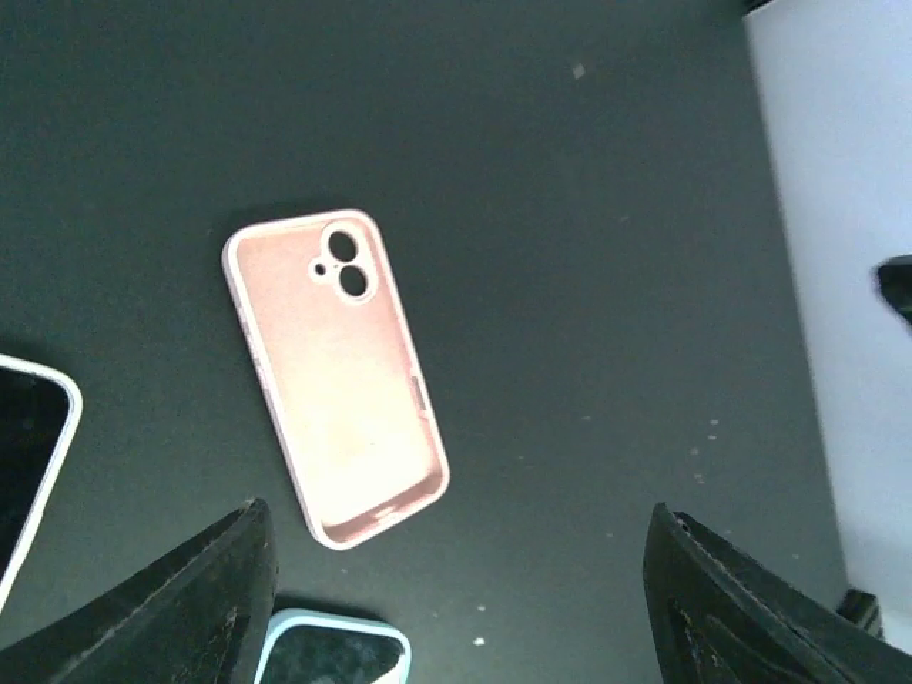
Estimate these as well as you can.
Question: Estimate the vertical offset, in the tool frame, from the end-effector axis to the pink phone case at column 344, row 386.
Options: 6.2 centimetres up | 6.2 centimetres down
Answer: 6.2 centimetres down

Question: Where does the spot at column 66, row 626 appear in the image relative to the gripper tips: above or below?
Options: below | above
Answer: below

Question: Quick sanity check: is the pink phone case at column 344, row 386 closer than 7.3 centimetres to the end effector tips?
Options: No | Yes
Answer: No

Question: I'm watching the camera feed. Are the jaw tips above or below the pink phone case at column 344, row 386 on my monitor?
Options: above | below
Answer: below

